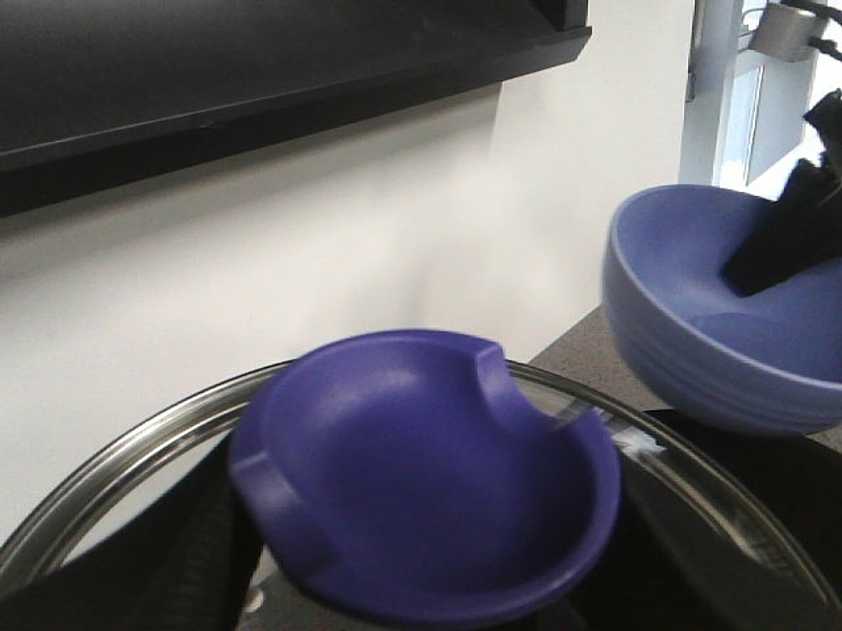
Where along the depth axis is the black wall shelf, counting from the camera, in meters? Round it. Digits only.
0.24

